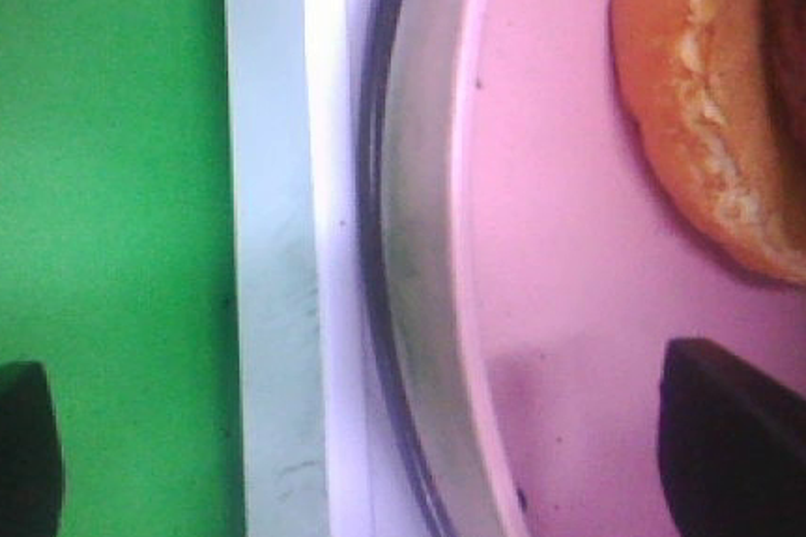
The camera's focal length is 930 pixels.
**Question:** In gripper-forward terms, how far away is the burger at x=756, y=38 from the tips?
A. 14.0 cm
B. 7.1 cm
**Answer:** B.

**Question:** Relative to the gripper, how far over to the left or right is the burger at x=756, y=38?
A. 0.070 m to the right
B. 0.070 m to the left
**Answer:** A.

